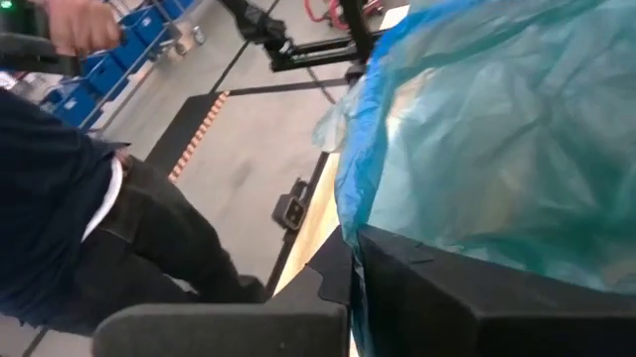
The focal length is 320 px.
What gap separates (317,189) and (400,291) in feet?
1.67

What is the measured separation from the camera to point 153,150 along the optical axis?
2.47 meters

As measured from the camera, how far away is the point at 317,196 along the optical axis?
1.838ft

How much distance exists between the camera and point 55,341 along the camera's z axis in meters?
1.73

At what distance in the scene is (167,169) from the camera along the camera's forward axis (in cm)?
222.9

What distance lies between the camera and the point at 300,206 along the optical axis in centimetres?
53.3

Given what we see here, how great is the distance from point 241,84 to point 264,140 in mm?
772

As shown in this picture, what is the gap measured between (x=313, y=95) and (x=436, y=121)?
1.95 metres

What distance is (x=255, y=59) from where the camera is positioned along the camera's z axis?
105.18 inches

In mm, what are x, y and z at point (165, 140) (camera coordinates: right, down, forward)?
(-1189, -311, 2479)

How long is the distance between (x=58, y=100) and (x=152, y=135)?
88.1 centimetres

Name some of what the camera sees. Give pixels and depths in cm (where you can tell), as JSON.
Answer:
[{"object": "person", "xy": [71, 198]}, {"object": "blue hem", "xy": [350, 223], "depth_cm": 9.7}]

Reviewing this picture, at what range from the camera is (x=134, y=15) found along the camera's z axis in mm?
3136

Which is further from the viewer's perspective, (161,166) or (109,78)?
(109,78)

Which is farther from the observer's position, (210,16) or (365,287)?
(210,16)

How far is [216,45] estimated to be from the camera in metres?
3.21

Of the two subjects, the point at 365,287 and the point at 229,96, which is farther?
the point at 229,96

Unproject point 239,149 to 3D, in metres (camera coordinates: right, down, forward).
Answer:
(-0.502, -0.199, 2.043)
